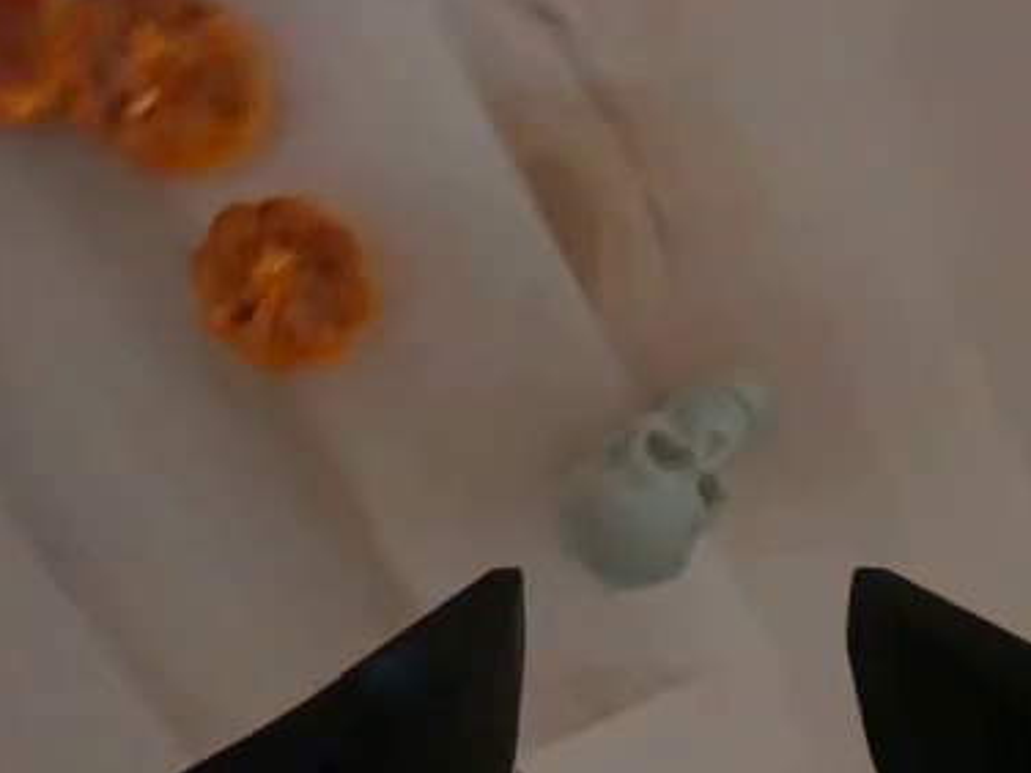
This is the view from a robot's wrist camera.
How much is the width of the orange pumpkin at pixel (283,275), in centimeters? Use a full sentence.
Width-wise, the orange pumpkin at pixel (283,275) comes in at 2.2 cm.
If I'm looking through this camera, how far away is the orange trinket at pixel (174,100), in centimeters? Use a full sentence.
The picture puts the orange trinket at pixel (174,100) at a depth of 10.9 cm.
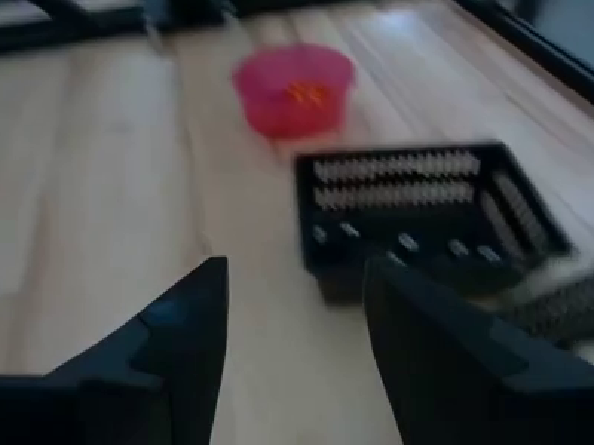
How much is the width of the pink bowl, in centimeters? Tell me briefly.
Width-wise, the pink bowl comes in at 10.7 cm.
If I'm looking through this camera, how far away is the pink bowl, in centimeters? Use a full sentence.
The picture puts the pink bowl at a depth of 49.8 cm.
